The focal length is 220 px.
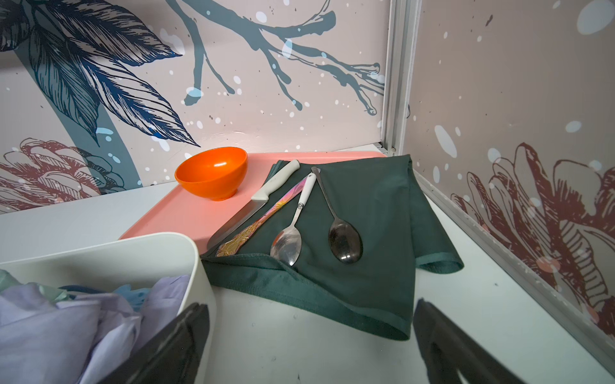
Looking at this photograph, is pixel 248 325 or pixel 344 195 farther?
pixel 344 195

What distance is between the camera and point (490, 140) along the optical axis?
28.9cm

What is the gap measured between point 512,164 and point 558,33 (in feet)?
0.416

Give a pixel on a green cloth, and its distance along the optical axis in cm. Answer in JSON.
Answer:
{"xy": [372, 206], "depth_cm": 28.4}

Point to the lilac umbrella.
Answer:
(50, 326)

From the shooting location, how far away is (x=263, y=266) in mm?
230

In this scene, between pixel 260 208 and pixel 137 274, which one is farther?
pixel 260 208

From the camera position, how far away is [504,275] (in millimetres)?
214

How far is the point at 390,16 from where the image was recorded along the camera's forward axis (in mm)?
405

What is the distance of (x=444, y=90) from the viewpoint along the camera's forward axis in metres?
0.350

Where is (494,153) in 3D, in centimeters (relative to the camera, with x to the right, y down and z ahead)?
(24.8, -4.5, 28.7)

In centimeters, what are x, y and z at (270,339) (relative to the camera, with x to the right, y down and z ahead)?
(-3.4, 12.3, 19.0)

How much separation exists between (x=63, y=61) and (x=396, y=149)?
66.0 centimetres

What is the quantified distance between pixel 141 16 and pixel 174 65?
0.249 ft

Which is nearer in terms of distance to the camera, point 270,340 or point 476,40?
point 270,340

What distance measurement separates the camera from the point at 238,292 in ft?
0.750

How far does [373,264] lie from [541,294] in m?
0.203

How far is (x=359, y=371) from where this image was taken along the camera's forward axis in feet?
0.545

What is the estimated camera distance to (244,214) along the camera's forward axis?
0.320 metres
